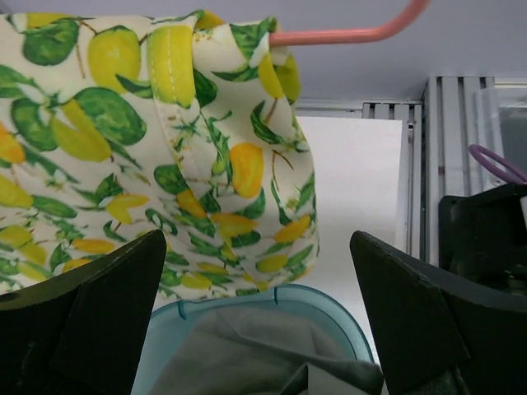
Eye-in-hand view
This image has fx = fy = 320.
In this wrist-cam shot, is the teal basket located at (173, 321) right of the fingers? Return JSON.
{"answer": false}
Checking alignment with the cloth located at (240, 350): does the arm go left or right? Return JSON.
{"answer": "left"}
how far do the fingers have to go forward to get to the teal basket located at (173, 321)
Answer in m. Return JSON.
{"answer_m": 0.034}
